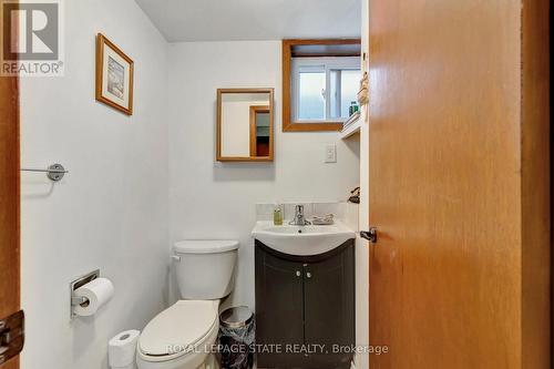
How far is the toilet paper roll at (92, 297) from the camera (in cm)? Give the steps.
Edge pixels: (71, 310), (113, 285)
True size: about 18.6 cm
Apparent size = sqrt((113 - 71)^2 + (310 - 285)^2) = 49 px
Focal length: about 250 px
Distance from the camera = focal length * true size / apparent size = 250 * 18.6 / 49 = 94.9 cm
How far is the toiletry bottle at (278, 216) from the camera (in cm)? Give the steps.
Edge pixels: (278, 204), (278, 225)
True size: about 14.2 cm
Apparent size = 225 - 204 = 21 px
Distance from the camera = focal length * true size / apparent size = 250 * 14.2 / 21 = 169.0 cm
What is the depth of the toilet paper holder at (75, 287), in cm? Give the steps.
Edge pixels: (90, 272), (72, 317)
True size: about 18.4 cm
Apparent size = sqrt((90 - 72)^2 + (317 - 272)^2) = 48 px
Distance from the camera = focal length * true size / apparent size = 250 * 18.4 / 48 = 95.8 cm
